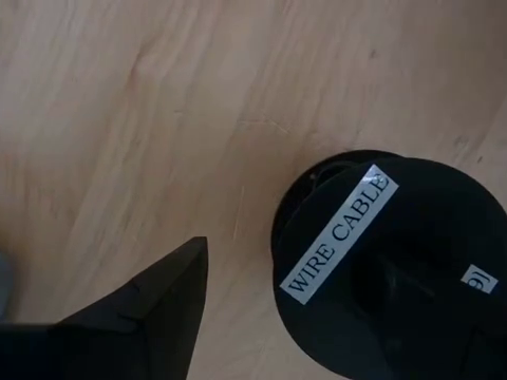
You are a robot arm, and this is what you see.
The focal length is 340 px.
I want to touch the disc at pixel (397, 244). How should I move, in my own frame?
Right by 3.0 cm, up by 1.0 cm and back by 1.3 cm
